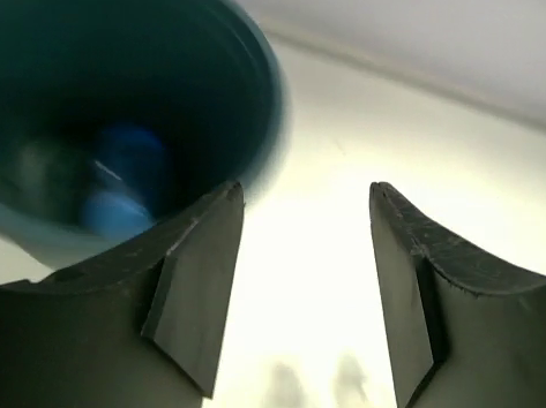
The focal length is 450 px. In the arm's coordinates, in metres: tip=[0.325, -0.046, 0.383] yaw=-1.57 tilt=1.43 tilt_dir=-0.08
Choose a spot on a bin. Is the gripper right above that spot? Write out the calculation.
Bin: at (101, 76)
Going straight down, the gripper lands at: (143, 327)
Offset right in the picture ~ -0.089 m
Offset up in the picture ~ 0.199 m
Picture right, in the arm's axes = (cos(yaw), sin(yaw)) = (cos(-1.57), sin(-1.57)) = (0.001, -1.000)
Picture up, in the arm's axes = (-sin(yaw), cos(yaw)) = (1.000, 0.001)
Move = offset right * picture right + offset up * picture up = -0.089 * (0.001, -1.000) + 0.199 * (1.000, 0.001) = (0.199, 0.089) m
Target = tip + move = (0.325, -0.046) + (0.199, 0.089) = (0.524, 0.043) m
Length of the move = sqrt(0.199**2 + 0.089**2) = 0.218 m
Lined up (within 0.02 m)? 0.218 >= 0.02, so no
